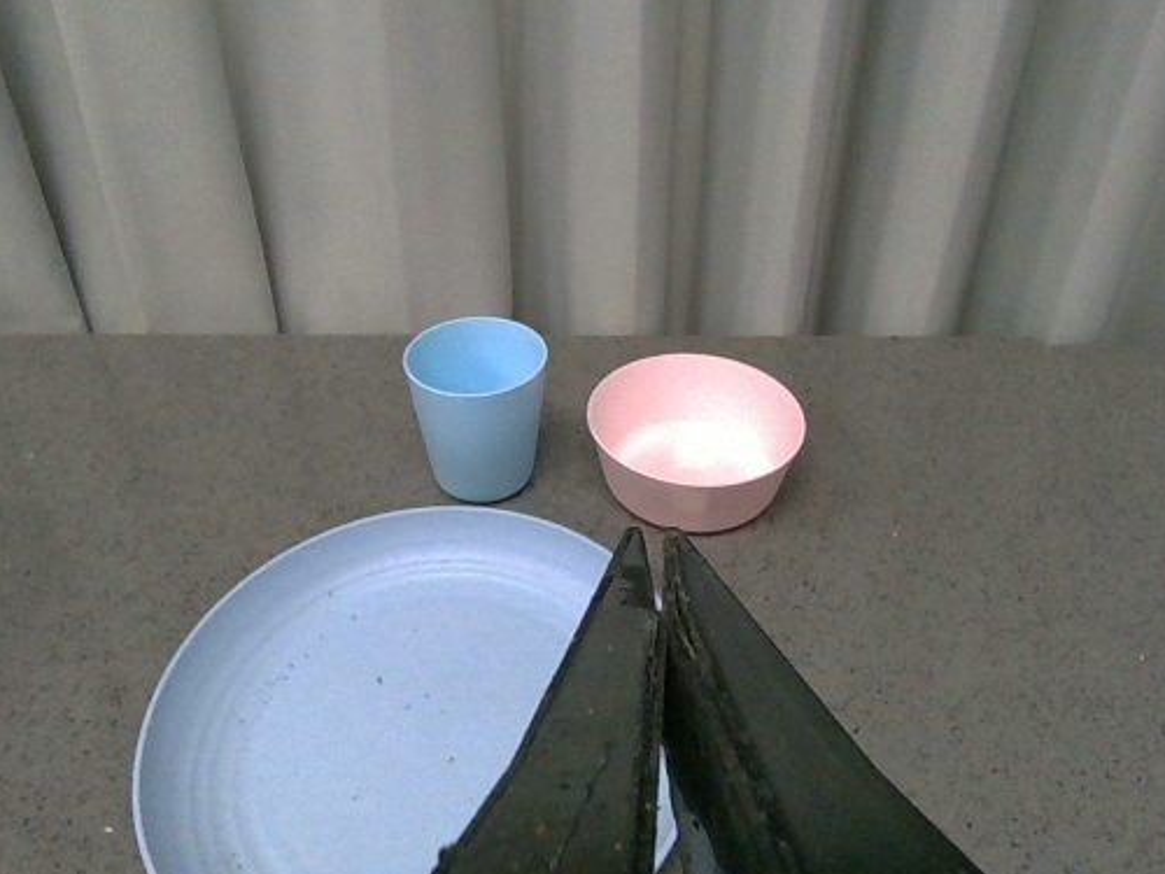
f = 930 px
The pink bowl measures eleven centimetres across.
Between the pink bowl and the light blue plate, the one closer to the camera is the light blue plate.
